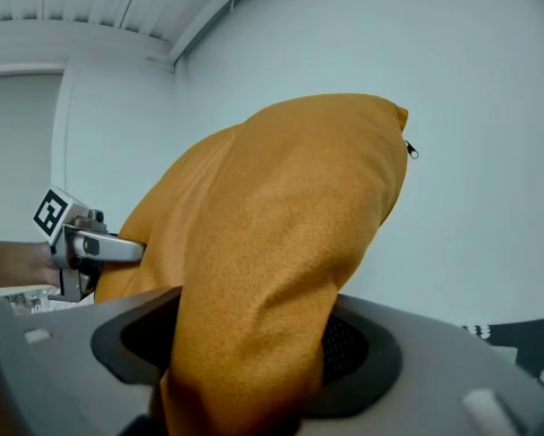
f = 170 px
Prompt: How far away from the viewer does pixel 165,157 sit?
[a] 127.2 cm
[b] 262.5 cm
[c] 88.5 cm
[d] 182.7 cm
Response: [a] 127.2 cm

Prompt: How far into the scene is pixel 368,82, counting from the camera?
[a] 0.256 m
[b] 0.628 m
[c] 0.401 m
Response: [b] 0.628 m

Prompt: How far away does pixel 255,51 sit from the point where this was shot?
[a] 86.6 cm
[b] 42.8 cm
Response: [a] 86.6 cm

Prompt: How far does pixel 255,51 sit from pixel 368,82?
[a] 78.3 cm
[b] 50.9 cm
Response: [a] 78.3 cm

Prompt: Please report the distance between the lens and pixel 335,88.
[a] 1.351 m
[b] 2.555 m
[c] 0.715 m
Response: [c] 0.715 m

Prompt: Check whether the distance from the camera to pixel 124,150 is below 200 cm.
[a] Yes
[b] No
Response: [a] Yes

